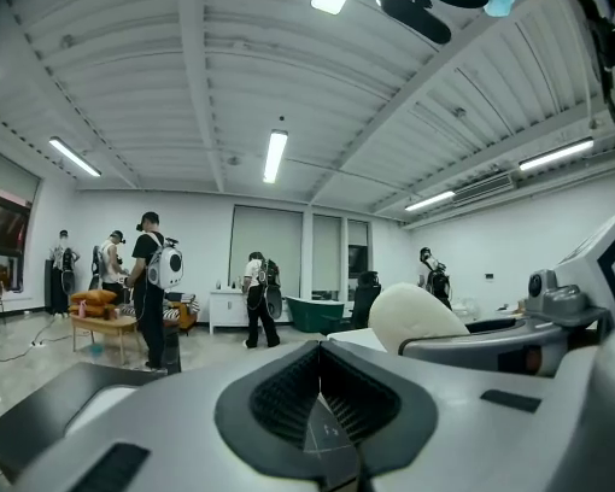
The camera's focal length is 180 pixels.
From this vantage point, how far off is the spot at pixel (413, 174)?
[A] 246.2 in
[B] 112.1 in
[B]
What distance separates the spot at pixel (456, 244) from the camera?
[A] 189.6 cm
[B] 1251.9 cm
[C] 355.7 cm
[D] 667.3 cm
[C]
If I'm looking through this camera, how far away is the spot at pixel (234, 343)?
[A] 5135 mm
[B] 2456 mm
[B]
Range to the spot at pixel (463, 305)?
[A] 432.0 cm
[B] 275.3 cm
[B]
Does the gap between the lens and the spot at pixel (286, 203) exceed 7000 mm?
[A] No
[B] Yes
[A]
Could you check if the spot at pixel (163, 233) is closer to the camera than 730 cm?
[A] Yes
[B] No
[A]
